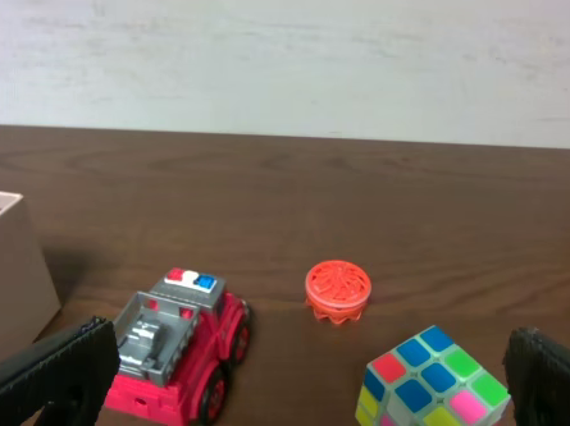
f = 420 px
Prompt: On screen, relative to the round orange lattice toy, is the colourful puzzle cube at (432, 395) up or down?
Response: down

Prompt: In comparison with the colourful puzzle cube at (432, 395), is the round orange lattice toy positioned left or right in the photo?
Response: left

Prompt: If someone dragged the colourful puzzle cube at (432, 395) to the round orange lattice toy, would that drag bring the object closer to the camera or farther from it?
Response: farther

